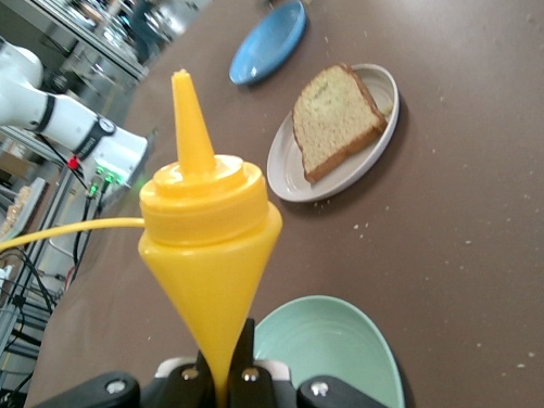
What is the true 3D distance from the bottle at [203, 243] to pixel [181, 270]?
roughly 0.010 m

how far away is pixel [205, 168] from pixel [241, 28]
roughly 1.025 m

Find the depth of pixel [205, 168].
roughly 0.117 m

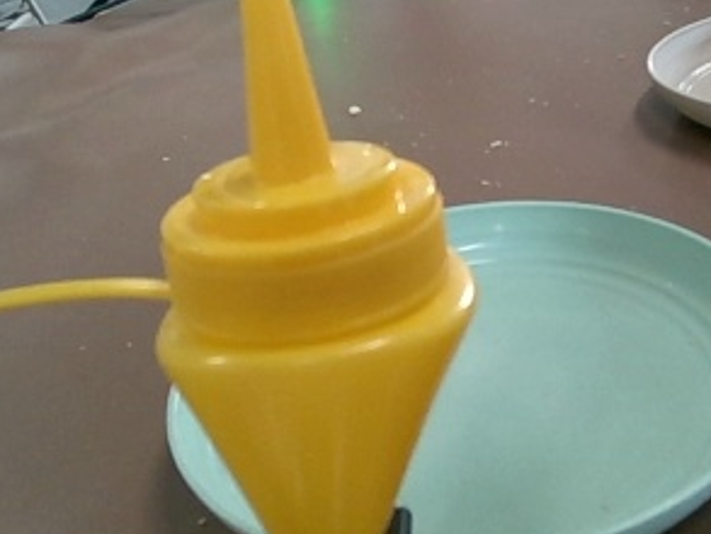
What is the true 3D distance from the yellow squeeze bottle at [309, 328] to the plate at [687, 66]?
roughly 0.490 m

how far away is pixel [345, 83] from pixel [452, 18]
roughly 0.159 m

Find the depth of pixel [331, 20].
roughly 0.838 m

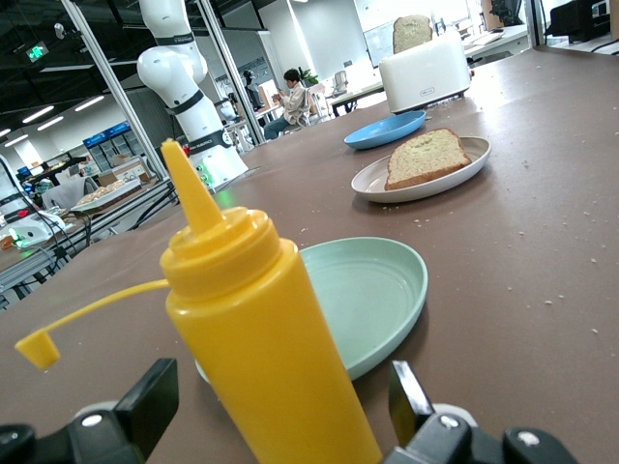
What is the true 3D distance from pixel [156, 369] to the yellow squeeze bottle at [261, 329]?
roughly 0.055 m

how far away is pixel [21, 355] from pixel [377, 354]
roughly 0.514 m

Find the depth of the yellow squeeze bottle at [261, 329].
roughly 0.110 m

